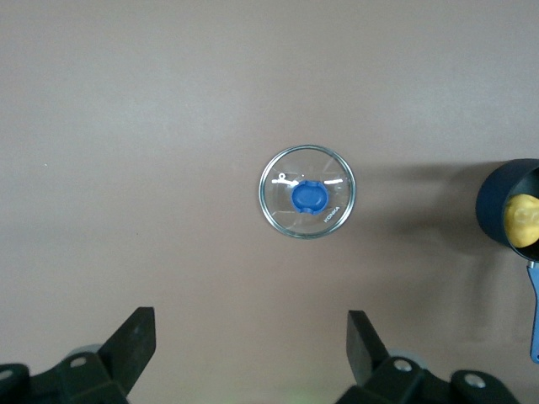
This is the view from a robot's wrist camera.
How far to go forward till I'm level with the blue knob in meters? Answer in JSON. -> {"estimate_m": 0.378}
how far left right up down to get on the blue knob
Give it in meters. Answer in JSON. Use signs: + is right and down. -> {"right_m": 0.071, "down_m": -0.048}
